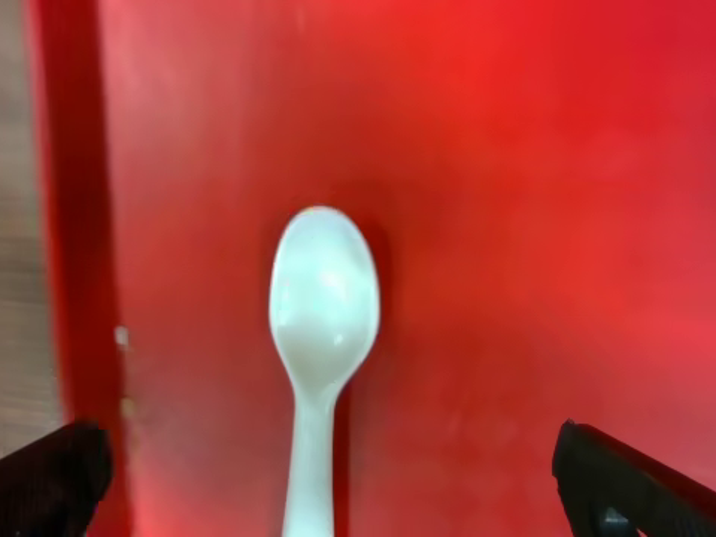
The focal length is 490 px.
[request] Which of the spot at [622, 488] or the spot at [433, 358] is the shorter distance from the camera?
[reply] spot at [622, 488]
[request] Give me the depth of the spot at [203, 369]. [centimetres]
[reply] 16.4
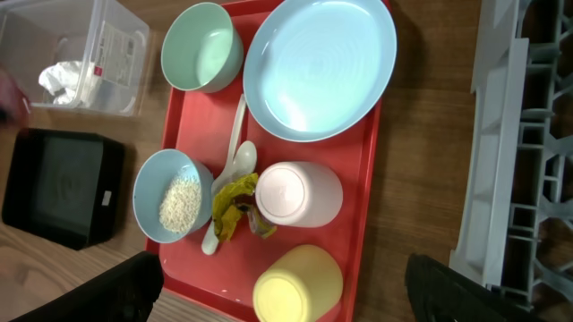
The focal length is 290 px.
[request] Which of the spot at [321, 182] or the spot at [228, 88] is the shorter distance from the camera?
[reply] spot at [321, 182]
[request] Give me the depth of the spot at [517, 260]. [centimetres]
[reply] 25.1
